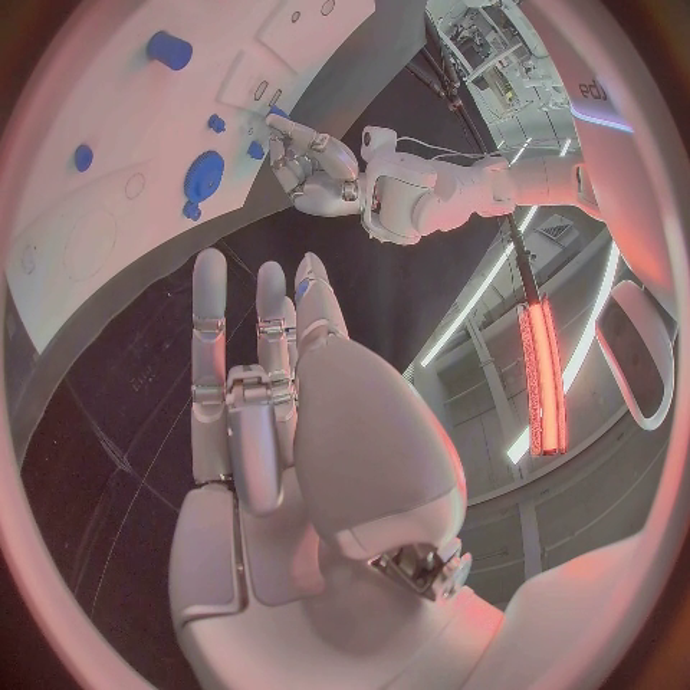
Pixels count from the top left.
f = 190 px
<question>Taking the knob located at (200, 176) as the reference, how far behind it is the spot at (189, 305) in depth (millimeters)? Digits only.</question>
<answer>537</answer>
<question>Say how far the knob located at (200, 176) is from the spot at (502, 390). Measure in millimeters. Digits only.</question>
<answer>2782</answer>
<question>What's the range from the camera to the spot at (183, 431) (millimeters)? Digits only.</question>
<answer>554</answer>
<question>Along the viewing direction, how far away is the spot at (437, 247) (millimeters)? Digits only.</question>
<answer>1116</answer>
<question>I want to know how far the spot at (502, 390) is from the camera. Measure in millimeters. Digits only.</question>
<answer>1816</answer>
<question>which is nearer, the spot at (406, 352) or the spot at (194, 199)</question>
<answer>spot at (194, 199)</answer>
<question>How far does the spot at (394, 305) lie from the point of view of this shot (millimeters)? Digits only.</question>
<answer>1272</answer>
